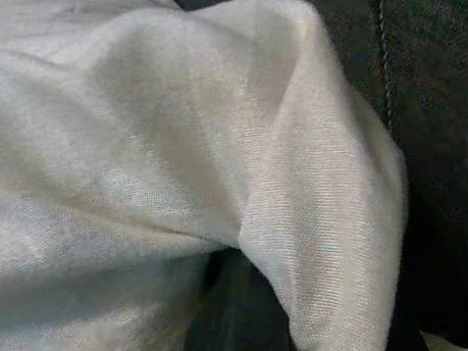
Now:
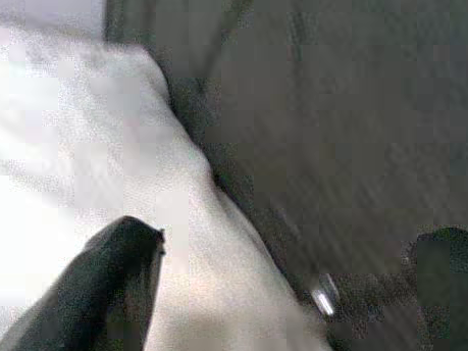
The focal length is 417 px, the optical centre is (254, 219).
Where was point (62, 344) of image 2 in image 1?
on the gripper
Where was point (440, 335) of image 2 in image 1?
on the gripper
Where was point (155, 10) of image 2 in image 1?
out of view
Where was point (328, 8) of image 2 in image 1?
out of view
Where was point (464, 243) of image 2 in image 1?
on the gripper
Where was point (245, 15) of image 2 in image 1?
out of view
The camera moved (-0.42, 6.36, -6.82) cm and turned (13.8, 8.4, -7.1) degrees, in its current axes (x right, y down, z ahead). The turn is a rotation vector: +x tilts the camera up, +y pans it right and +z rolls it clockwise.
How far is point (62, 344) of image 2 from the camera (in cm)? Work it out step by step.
Match in image 1: it moves with the camera, so can't triangulate
Depth ≈ 5.8 cm
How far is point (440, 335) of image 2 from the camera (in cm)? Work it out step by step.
Match in image 1: it moves with the camera, so can't triangulate
Depth ≈ 8.9 cm
